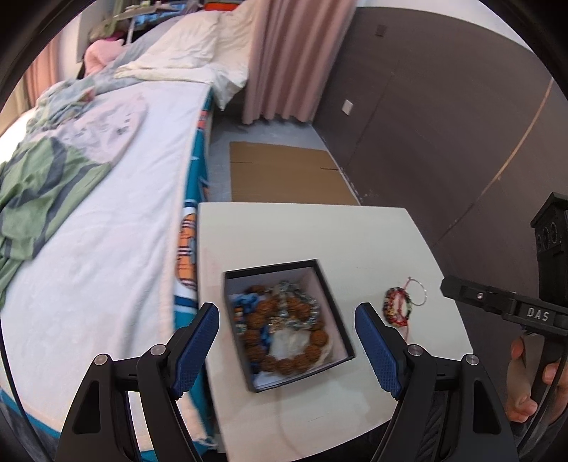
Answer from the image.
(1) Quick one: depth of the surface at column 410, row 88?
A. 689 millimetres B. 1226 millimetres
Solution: A. 689 millimetres
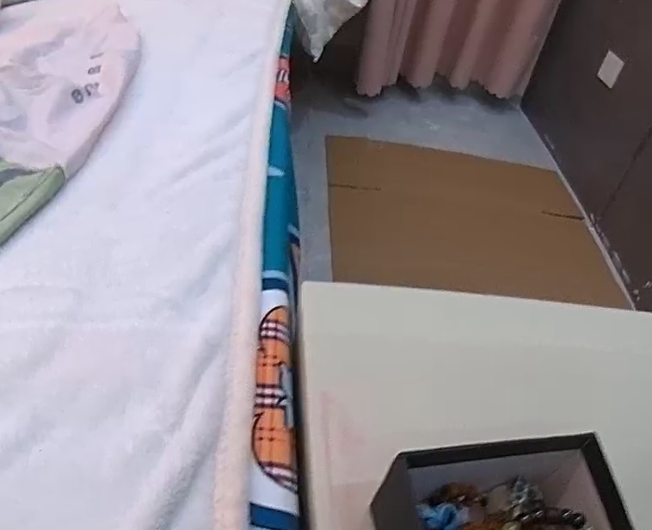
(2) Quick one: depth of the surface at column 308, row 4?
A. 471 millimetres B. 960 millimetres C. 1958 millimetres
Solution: B. 960 millimetres
